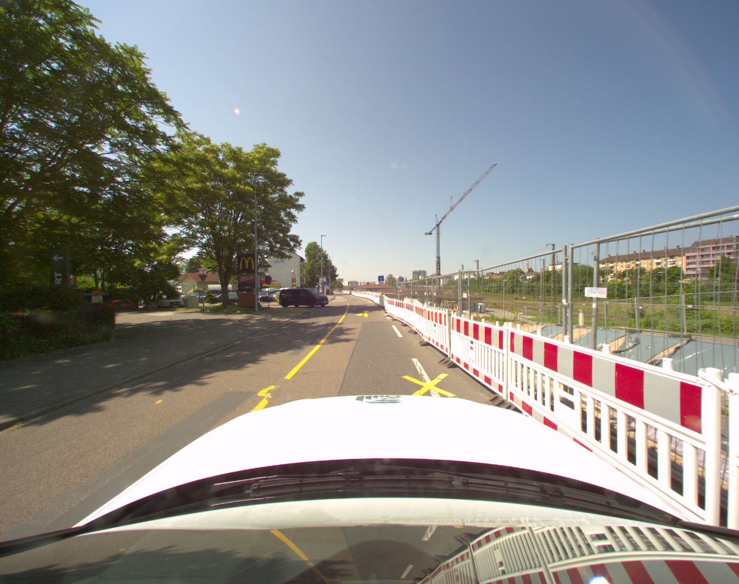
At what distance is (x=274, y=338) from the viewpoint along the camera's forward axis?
10.0 m

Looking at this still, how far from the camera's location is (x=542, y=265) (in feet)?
11.2

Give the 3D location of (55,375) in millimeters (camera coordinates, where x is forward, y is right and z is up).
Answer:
(5329, -6156, -1622)

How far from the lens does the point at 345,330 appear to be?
11001 mm

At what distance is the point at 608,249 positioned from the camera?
2513 millimetres

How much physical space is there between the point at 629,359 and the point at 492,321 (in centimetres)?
2218

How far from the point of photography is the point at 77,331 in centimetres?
756

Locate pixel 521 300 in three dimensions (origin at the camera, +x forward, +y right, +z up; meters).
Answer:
(3.79, 2.02, -0.13)

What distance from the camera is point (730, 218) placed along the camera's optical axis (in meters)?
1.77

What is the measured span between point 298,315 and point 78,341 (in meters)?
11.9

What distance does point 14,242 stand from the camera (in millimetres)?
9970

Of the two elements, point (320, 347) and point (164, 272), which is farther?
point (164, 272)

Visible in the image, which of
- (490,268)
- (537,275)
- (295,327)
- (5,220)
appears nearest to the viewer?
(537,275)

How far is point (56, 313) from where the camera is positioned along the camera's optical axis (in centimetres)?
716

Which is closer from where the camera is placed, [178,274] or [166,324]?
[166,324]

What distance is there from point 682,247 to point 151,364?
28.3ft

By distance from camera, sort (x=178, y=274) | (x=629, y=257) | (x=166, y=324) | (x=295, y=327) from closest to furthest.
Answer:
(x=629, y=257)
(x=295, y=327)
(x=166, y=324)
(x=178, y=274)

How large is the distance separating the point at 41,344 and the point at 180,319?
10335 mm

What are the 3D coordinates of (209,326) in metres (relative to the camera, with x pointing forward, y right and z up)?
(12.76, -7.61, -1.66)

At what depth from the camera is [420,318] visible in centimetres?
871

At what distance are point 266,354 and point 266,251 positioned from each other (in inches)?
738

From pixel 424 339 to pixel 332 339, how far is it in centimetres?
304

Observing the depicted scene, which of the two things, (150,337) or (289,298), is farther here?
(289,298)
